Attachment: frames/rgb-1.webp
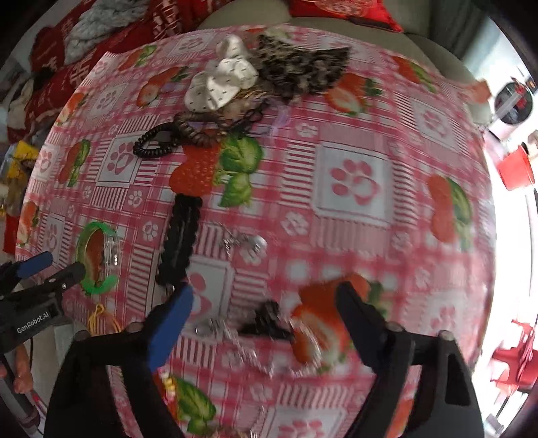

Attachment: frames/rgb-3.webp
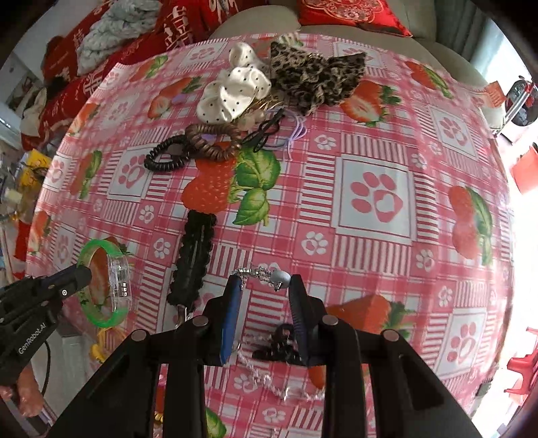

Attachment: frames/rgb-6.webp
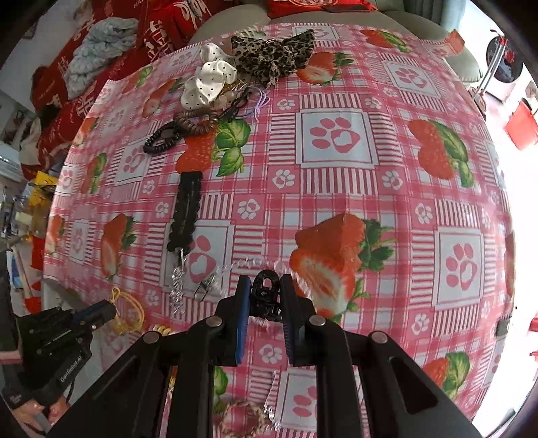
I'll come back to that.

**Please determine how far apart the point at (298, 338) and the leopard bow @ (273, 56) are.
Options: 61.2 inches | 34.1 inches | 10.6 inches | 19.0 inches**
10.6 inches

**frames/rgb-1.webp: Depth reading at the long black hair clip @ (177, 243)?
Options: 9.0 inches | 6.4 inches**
6.4 inches

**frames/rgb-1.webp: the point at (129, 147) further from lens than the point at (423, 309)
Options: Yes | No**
Yes

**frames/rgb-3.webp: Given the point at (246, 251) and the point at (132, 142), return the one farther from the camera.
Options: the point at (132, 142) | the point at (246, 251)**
the point at (132, 142)

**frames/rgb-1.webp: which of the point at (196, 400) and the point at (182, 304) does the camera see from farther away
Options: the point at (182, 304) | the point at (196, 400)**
the point at (196, 400)

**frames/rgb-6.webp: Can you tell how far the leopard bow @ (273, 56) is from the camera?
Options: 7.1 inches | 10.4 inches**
7.1 inches

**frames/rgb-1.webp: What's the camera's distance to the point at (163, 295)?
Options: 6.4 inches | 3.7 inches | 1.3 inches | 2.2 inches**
6.4 inches

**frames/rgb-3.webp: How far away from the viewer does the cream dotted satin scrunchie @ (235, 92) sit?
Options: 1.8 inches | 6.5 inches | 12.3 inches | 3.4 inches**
6.5 inches

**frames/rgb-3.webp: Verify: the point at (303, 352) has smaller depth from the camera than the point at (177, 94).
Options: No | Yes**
Yes

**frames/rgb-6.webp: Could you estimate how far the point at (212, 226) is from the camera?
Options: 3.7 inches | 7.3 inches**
7.3 inches

